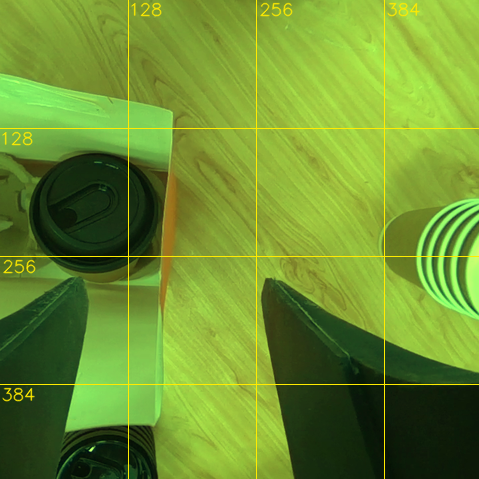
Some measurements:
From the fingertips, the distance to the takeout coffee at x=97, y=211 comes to 155mm.
